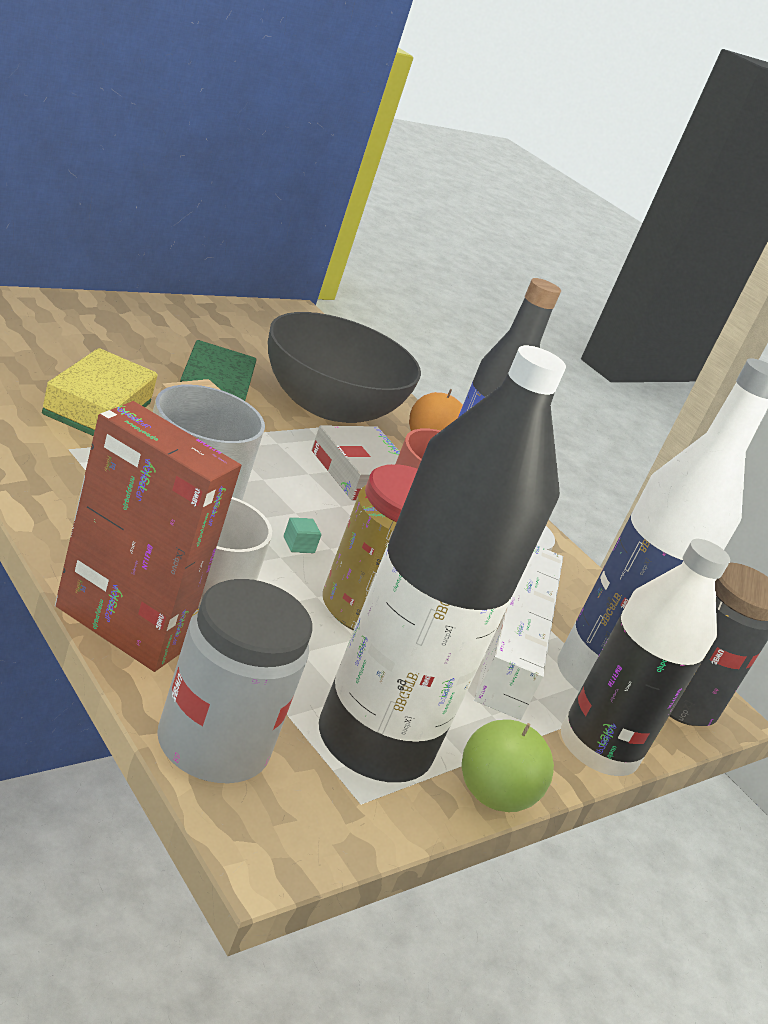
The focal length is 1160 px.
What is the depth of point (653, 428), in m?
3.749
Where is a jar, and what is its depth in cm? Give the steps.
Location: (234, 680)
Edge pixels: (202, 779), (267, 583)
Span in pixels = sqrt((267 - 202)**2 + (779 - 583)**2) = 206 px
Physical span ~ 13.1 cm
Depth = focal length * physical span / span in pixels = 1160 * 13.1 / 206 = 73.8 cm
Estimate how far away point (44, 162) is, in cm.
119.1
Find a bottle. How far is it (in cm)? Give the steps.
Location: (646, 664)
Edge pixels: (585, 764), (716, 545)
Span in pixels = sqrt((716 - 585)**2 + (764 - 545)**2) = 255 px
Physical span ~ 19.7 cm
Depth = focal length * physical span / span in pixels = 1160 * 19.7 / 255 = 89.6 cm
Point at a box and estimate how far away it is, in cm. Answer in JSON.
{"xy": [521, 639], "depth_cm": 91.5}
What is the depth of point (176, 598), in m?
0.783
